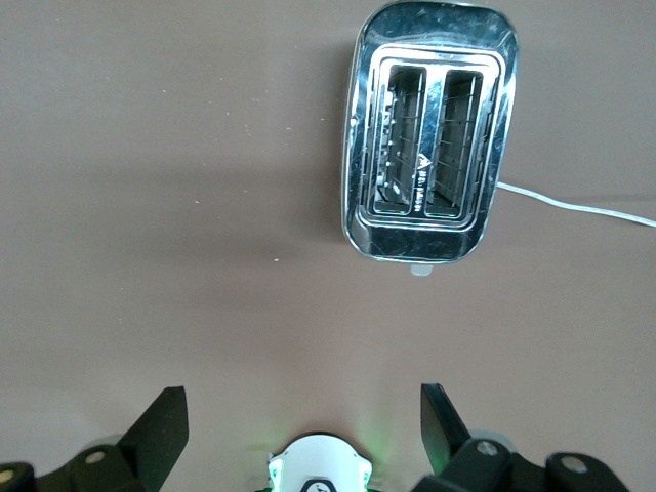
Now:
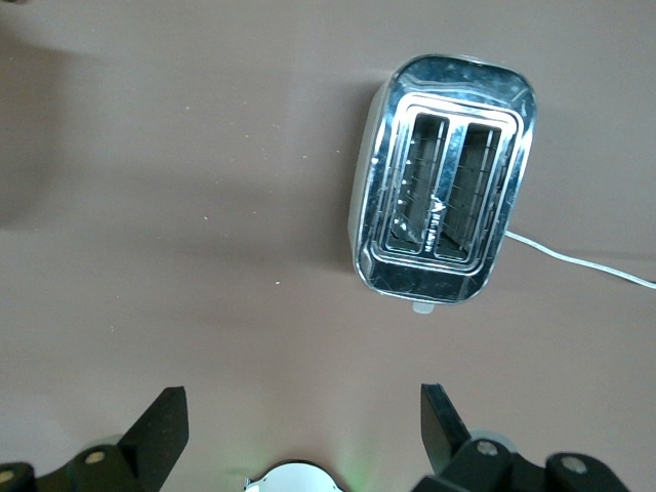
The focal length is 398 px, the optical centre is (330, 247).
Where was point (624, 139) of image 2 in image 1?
[623, 73]
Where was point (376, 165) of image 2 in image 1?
[355, 126]
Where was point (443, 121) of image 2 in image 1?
[421, 72]
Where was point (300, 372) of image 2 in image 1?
[309, 346]
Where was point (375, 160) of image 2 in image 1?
[353, 121]
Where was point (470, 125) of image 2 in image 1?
[449, 73]
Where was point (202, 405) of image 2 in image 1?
[217, 387]
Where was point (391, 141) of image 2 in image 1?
[367, 100]
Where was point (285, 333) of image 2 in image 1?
[290, 309]
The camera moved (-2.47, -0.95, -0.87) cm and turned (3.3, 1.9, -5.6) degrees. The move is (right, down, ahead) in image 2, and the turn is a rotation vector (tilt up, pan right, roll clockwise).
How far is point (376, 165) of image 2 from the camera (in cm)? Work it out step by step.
Match in image 1: (355, 126)
Lens distortion: small
Corrected for the turn = (355, 126) rotated by (-3.3, -1.9, 5.6) degrees = (352, 153)
Shift in x = 352 - 376 = -24 px
Pixels from centre = 352 - 330 = 22 px
Depth = (focal length * move right - pixels from centre * move ahead) / shift = (398 * (-2.47) - 22 * (-0.87)) / (-24) = (-983.06 - (-19.14)) / (-24) = -963.92 / (-24) = 40.2 cm
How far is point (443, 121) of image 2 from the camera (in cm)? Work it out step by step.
Match in image 1: (421, 72)
Lens distortion: small
Corrected for the turn = (421, 72) rotated by (-3.3, -1.9, 5.6) degrees = (420, 109)
Shift in x = 420 - 443 = -23 px
Pixels from centre = 420 - 330 = 90 px
Depth = (focal length * move right - pixels from centre * move ahead) / shift = (398 * (-2.47) - 90 * (-0.87)) / (-23) = (-983.06 - (-78.3)) / (-23) = -904.76 / (-23) = 39.3 cm
